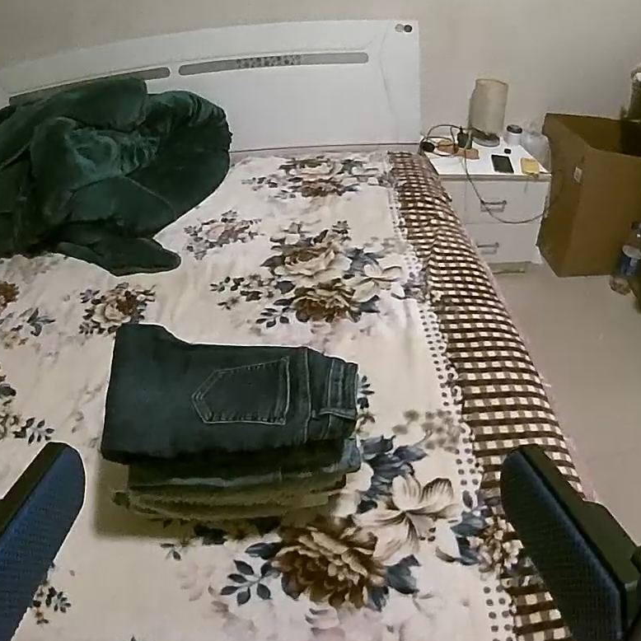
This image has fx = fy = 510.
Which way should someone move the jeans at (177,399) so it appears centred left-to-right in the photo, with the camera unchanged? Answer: Right.
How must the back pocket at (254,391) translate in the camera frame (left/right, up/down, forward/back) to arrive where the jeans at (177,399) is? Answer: Left 0.098 m, down 0.011 m, forward 0.000 m.
